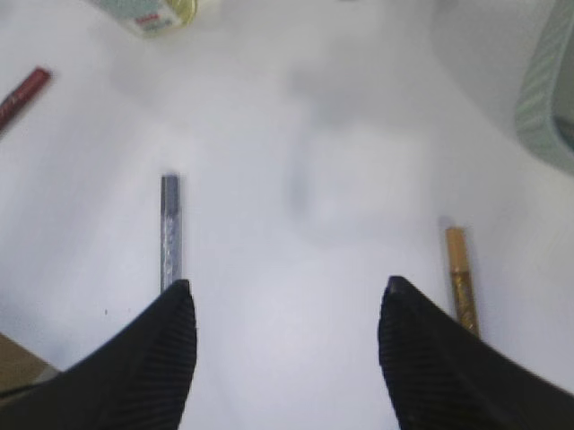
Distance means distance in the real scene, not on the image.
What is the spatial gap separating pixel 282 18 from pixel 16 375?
1.253ft

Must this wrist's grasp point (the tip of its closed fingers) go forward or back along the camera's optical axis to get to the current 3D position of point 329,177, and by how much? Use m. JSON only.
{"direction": "forward", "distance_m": 0.220}

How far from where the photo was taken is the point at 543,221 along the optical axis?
32.1 centimetres

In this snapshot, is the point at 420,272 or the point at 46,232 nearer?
the point at 420,272

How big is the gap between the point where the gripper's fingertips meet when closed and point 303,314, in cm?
23.4

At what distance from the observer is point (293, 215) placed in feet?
1.134

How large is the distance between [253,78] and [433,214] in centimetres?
17.5

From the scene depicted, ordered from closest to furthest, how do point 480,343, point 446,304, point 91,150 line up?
point 480,343
point 446,304
point 91,150

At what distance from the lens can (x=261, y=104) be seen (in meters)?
0.348

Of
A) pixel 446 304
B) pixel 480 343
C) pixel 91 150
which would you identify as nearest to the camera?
pixel 480 343

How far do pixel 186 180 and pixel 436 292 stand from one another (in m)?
0.213

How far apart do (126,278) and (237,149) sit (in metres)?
0.141

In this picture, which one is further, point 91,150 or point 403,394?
point 91,150

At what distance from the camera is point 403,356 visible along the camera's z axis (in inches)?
3.96

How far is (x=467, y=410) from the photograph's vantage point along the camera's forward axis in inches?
2.69

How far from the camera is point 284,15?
13.64 inches

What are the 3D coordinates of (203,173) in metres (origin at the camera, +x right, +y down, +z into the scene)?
(-0.070, -0.020, 0.355)

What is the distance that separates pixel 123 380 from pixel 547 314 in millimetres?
333

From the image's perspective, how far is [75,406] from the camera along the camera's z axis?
0.065 m

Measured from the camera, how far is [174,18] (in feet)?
1.102

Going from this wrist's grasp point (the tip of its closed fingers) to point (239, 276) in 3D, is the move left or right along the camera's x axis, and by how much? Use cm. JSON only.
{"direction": "left", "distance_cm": 3.9}

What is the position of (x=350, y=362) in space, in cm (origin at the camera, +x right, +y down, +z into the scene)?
(4.7, 12.7, 34.1)

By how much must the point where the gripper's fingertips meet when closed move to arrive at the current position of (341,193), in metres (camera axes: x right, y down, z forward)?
(0.041, -0.029, 0.219)

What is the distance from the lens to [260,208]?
34.9 cm

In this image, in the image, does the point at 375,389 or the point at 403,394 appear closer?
the point at 403,394

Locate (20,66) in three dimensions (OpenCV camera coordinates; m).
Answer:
(-0.229, -0.112, 0.377)

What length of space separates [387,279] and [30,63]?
345mm
